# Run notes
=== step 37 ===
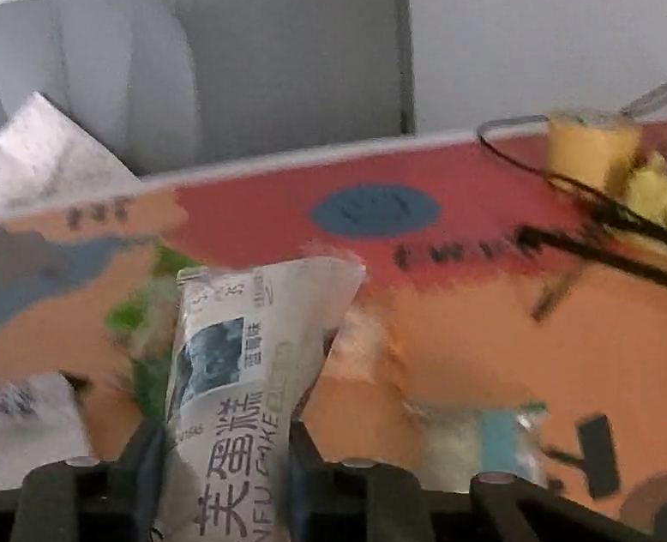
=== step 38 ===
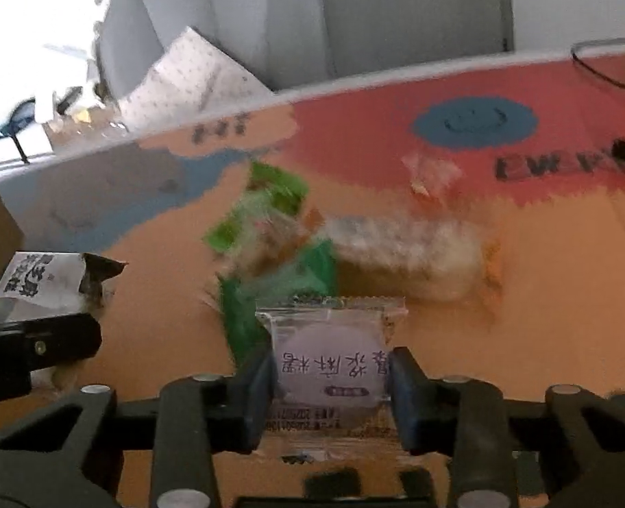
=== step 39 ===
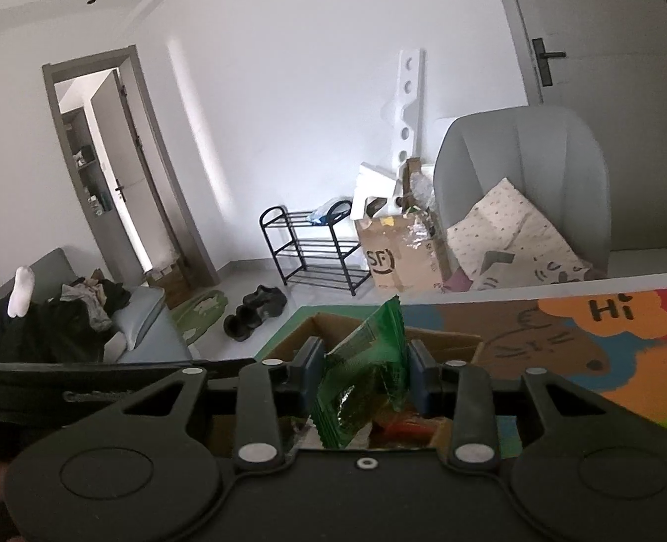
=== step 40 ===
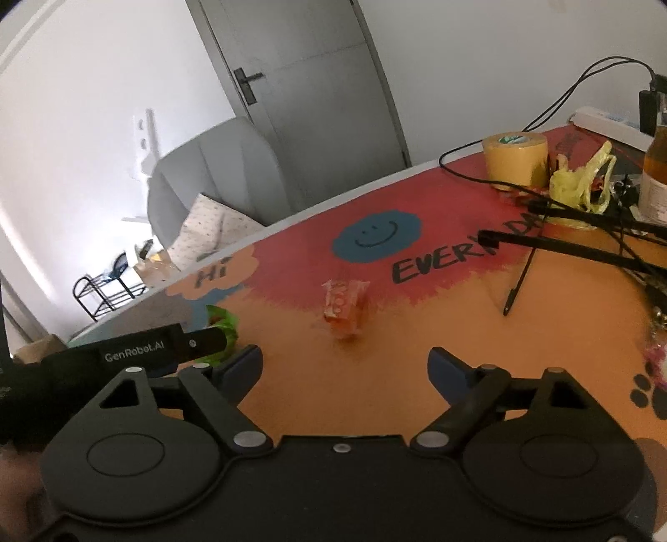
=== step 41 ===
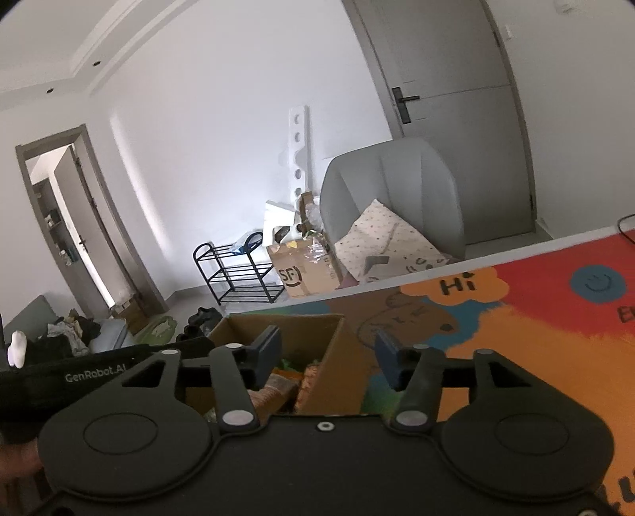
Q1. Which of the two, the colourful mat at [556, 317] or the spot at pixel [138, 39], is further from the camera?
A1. the spot at pixel [138, 39]

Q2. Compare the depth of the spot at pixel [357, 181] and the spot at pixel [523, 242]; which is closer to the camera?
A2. the spot at pixel [357, 181]

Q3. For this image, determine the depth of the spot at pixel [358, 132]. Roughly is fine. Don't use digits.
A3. one hundred sixty-nine centimetres

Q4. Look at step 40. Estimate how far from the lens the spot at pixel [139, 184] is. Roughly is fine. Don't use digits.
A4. one hundred fifty-six centimetres

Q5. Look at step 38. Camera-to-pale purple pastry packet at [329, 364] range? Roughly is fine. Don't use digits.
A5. twelve centimetres

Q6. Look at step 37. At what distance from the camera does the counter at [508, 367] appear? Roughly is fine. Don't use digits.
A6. thirty-one centimetres

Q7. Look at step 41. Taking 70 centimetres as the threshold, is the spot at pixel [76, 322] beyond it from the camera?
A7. yes

